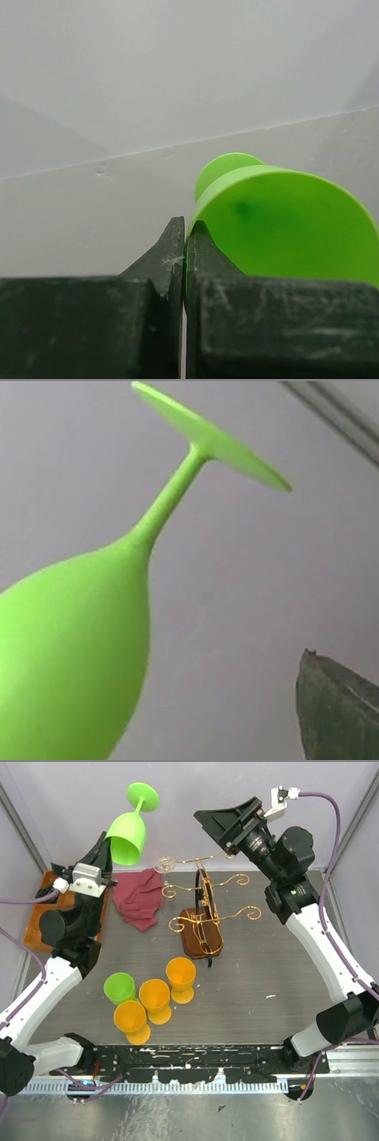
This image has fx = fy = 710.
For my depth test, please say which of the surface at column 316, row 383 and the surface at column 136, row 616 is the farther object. The surface at column 316, row 383 is deeper.
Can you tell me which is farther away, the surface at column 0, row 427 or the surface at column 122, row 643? The surface at column 0, row 427 sits farther back.
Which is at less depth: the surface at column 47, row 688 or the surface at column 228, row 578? The surface at column 47, row 688 is the nearer one.
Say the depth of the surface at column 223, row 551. The camera is 83.5 centimeters from the surface at column 223, row 551.
